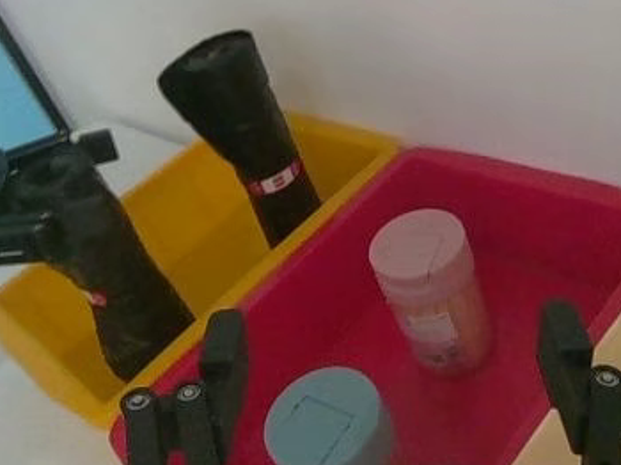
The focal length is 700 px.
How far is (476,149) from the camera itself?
407 mm

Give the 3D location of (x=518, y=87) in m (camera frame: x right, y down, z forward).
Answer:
(0.109, -0.076, 0.354)

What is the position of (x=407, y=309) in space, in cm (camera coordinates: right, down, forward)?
(4.8, 3.7, 34.6)

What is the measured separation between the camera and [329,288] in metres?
0.408

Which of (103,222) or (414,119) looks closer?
(103,222)

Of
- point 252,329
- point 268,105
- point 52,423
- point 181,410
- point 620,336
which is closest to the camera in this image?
point 181,410

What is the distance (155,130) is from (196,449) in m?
0.652

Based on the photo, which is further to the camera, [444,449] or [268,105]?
[268,105]

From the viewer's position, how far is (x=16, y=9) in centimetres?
82.6

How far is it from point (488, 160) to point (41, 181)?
0.241 meters

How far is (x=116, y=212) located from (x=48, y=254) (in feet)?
0.127

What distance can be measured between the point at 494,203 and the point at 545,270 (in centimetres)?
5.0

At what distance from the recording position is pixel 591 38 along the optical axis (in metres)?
0.303

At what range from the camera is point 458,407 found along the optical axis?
14.27 inches

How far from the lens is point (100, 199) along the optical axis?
35.8cm

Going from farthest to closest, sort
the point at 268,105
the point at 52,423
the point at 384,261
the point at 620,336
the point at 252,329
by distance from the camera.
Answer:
the point at 52,423
the point at 268,105
the point at 252,329
the point at 384,261
the point at 620,336

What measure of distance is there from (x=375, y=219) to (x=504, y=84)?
0.371 ft

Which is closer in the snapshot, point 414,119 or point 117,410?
point 117,410

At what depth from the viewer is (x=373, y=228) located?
42.1 cm

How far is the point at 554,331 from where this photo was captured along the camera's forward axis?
158 millimetres

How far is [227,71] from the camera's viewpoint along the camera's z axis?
399 mm

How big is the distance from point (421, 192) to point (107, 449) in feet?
0.798

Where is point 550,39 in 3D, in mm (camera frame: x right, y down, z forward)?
(115, -92, 319)
